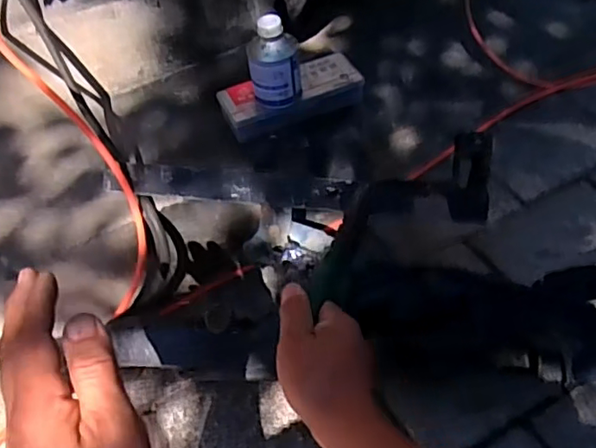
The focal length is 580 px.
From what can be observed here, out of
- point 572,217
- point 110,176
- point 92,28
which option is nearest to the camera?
point 110,176

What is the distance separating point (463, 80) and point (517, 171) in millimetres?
257

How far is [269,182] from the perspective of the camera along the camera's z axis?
68.1cm

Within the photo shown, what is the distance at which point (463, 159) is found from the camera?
2.282 ft

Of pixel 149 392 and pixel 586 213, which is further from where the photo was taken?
pixel 586 213

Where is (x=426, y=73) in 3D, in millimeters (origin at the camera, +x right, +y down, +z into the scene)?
(249, -291, 1125)

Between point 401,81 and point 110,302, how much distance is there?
68.5cm

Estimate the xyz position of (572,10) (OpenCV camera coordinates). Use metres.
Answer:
(0.557, -0.433, 1.178)

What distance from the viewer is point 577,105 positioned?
103.9 centimetres

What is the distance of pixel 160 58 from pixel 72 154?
0.198 meters

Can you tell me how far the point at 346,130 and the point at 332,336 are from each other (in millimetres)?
407

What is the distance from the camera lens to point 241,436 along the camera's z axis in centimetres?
69.8

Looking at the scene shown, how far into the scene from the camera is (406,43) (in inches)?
46.58

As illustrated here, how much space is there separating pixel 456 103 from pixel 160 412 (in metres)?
0.743

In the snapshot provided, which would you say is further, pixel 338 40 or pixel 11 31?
pixel 338 40

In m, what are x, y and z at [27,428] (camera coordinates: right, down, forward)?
(-0.145, 0.109, 0.309)

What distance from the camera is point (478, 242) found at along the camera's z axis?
0.867 metres

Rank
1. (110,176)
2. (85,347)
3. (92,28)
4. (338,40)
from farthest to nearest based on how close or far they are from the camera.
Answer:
(338,40)
(92,28)
(110,176)
(85,347)

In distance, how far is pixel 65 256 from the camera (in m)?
0.679

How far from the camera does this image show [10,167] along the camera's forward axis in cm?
77.0

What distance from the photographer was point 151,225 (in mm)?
703

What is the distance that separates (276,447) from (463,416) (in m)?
0.223
